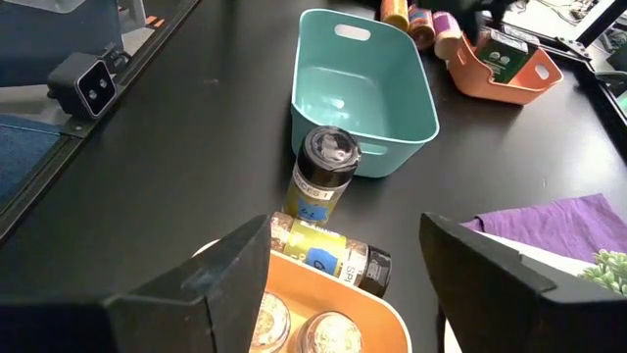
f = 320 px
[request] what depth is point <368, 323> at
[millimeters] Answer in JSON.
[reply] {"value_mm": 229}
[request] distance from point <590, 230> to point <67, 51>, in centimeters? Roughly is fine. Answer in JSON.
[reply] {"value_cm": 108}
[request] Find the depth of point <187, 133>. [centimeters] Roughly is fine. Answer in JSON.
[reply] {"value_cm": 34}
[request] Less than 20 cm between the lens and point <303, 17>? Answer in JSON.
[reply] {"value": false}
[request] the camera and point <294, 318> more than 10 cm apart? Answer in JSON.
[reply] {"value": true}
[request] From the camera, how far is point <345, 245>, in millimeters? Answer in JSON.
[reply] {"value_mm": 256}
